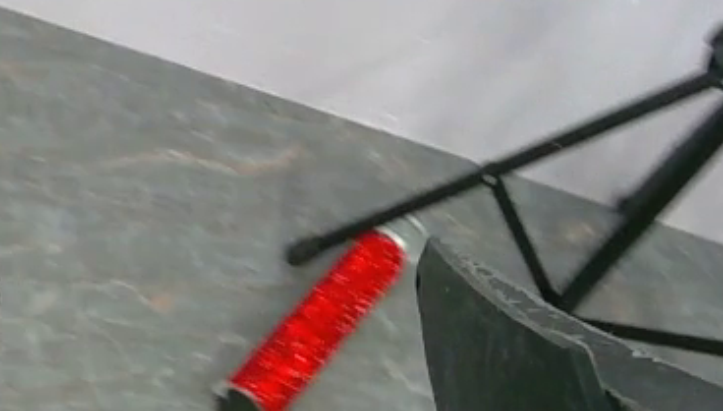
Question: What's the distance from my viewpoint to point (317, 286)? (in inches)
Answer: 23.2 inches

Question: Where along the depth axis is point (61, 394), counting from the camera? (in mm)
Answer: 492 millimeters

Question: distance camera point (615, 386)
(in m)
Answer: 0.093 meters

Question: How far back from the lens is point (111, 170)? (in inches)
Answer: 24.7 inches

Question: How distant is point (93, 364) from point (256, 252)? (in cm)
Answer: 15.9 centimeters

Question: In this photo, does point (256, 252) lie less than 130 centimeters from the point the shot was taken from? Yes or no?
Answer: yes

